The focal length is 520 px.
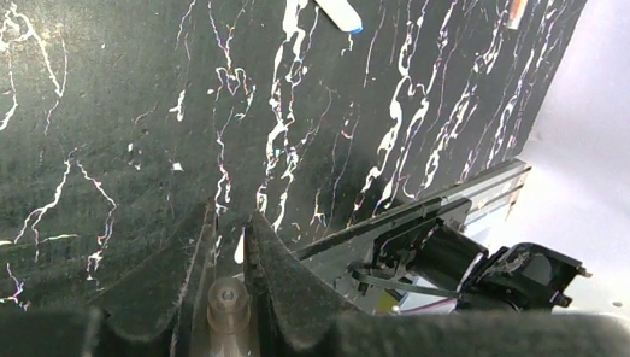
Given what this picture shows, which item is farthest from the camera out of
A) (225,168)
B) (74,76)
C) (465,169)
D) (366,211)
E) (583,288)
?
(465,169)

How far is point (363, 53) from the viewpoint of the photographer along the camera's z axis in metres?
0.35

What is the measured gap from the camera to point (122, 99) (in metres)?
0.22

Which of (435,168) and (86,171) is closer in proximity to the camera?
(86,171)

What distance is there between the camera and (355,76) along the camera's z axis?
355 mm

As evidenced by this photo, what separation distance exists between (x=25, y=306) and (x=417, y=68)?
1.046 ft

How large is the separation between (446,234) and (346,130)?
0.25 meters

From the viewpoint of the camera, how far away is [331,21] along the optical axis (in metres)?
0.31

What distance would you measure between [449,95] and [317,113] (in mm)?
190

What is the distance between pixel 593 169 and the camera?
0.74m

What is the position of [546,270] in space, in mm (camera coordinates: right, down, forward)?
(209, 83, 518)

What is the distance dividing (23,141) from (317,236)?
0.851ft

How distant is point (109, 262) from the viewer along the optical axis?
0.26m

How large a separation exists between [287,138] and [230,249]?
80 millimetres

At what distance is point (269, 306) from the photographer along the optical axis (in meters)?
0.08

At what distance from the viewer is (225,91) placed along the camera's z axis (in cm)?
26.7

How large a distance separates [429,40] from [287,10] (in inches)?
6.65

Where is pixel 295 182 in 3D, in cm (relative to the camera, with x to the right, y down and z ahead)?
(-1.4, 0.3, 35.9)

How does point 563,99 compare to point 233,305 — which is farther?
point 563,99

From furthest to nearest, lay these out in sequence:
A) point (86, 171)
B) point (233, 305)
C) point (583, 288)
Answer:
point (583, 288) > point (86, 171) > point (233, 305)

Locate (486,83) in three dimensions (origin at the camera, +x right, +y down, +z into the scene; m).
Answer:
(0.167, -0.095, 0.540)

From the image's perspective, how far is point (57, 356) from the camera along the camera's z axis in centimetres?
3.1

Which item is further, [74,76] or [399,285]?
[399,285]
